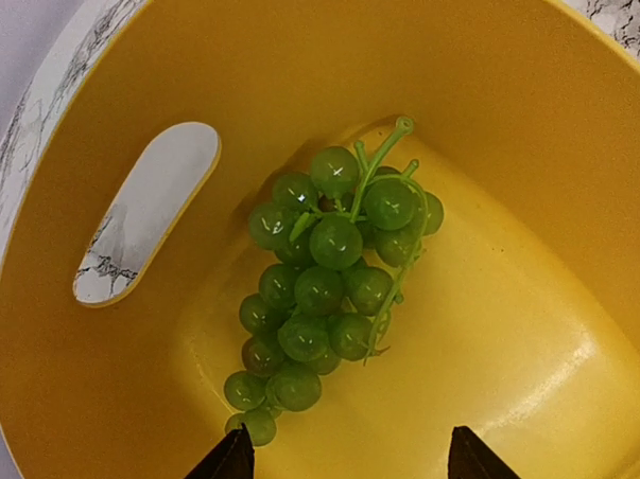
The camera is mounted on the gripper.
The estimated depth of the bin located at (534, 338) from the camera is 5.9 inches.
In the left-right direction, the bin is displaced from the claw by 3.4 inches to the right.
